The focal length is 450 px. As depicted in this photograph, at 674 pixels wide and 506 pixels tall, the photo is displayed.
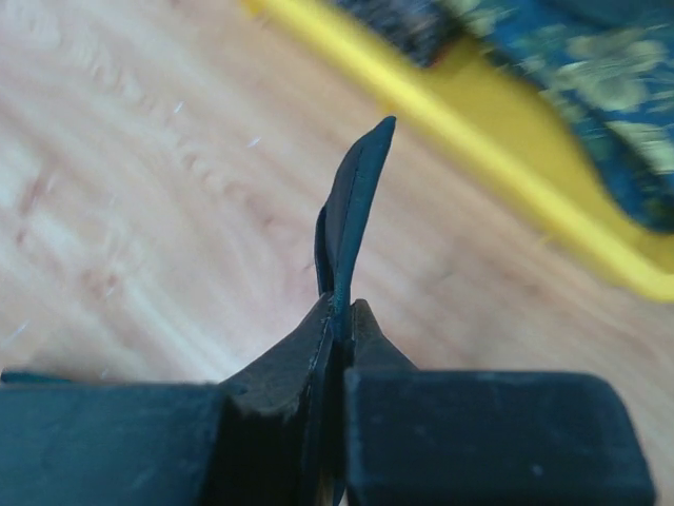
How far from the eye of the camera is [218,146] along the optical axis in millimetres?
312

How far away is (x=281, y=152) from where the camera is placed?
0.996 feet

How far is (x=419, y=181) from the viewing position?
28.3 centimetres

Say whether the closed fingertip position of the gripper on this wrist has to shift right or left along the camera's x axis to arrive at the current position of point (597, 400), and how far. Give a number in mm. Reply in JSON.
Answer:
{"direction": "right", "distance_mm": 16}

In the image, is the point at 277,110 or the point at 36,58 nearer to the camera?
the point at 277,110

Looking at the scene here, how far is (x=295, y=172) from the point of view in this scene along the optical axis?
29.8 cm

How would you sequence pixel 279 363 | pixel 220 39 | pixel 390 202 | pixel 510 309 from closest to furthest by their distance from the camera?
pixel 279 363
pixel 510 309
pixel 390 202
pixel 220 39

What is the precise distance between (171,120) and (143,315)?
13.6cm

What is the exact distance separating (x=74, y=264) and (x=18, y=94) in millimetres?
147

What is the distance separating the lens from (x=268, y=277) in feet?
0.93

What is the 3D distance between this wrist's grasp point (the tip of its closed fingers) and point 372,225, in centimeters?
13.8

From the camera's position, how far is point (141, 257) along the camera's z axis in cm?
30.2

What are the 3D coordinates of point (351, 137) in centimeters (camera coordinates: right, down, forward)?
(1.0, -7.6, 29.8)

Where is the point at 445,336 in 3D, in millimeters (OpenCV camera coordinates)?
(63, 49, 259)

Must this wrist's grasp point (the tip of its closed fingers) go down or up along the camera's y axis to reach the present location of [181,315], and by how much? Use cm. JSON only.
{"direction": "down", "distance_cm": 2.2}

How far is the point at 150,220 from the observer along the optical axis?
0.31m

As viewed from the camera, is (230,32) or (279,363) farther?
(230,32)

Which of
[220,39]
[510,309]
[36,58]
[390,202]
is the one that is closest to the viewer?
[510,309]

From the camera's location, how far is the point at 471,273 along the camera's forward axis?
0.869 ft

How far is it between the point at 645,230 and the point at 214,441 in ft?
0.93

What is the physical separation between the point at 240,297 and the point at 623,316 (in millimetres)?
226

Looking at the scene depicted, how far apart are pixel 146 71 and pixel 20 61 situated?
0.347 feet

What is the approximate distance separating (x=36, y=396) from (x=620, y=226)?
0.29 metres

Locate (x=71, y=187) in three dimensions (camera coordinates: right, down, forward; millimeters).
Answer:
(-184, -46, 323)

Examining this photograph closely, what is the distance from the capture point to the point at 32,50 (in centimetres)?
35.7

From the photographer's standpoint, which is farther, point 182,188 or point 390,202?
point 182,188

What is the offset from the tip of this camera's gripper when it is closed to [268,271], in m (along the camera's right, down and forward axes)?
(-0.045, -0.006, 0.136)
